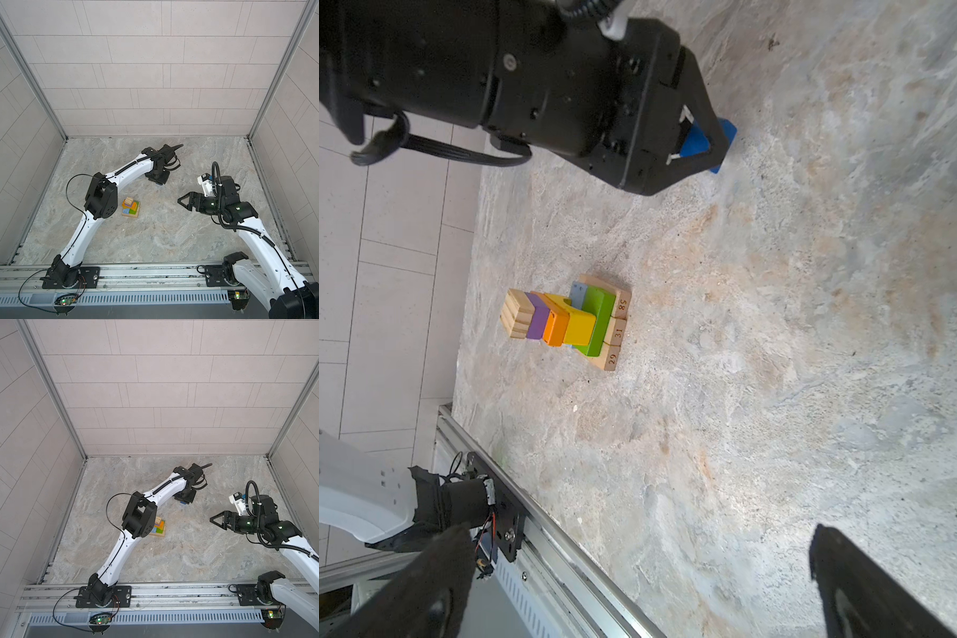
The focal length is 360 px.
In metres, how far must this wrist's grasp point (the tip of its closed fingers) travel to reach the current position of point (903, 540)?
0.17

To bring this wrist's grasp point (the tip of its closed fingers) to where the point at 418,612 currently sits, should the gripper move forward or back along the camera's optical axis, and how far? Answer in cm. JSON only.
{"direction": "back", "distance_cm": 2.3}

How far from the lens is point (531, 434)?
46.5cm

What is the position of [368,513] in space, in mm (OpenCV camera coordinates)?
(-268, 181, 344)

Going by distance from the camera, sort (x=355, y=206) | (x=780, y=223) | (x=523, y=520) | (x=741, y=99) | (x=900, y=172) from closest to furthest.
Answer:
(x=900, y=172) < (x=780, y=223) < (x=741, y=99) < (x=523, y=520) < (x=355, y=206)

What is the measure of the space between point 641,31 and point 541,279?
35.8 cm

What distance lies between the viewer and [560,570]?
38.1cm

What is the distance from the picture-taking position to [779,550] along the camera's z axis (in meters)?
0.22

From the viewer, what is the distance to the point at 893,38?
215mm

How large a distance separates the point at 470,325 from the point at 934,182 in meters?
0.67

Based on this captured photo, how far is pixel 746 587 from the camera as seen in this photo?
23.2 cm

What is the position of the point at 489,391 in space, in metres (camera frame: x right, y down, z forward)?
(-0.242, 0.113, 0.580)

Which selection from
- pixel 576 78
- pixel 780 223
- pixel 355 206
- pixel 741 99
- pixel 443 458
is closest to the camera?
pixel 576 78

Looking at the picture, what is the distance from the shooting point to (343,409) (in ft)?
2.14

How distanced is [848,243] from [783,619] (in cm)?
22.1

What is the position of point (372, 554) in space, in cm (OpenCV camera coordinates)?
(-52.8, 43.7, 68.1)

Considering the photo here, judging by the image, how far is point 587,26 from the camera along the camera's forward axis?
0.16 m

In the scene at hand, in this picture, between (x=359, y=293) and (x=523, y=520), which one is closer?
(x=523, y=520)

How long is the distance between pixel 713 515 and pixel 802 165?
0.781ft

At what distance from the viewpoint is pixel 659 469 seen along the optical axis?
30.2 centimetres

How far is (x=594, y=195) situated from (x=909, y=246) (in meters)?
0.32

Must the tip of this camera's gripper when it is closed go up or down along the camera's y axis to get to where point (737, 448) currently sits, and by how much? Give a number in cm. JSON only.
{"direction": "down", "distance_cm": 3.1}

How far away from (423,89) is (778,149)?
21.5cm

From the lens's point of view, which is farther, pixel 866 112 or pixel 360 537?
pixel 360 537

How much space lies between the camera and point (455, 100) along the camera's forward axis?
151 millimetres

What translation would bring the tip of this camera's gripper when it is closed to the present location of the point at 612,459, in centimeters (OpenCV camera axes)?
(-2.6, 7.5, 25.7)
